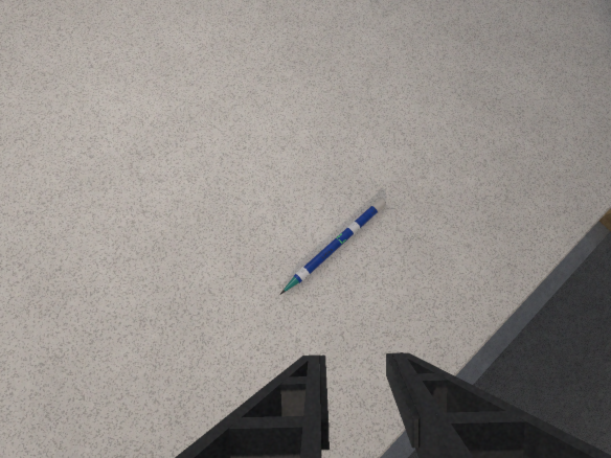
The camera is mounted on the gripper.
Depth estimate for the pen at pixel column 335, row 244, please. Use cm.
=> About 33.2 centimeters.
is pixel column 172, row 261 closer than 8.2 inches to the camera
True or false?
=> False.
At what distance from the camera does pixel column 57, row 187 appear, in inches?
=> About 13.6 inches.
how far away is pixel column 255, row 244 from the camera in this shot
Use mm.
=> About 337 millimeters.
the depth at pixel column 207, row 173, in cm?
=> About 36.1 centimeters.
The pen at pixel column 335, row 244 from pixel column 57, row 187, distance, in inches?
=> About 10.6 inches.
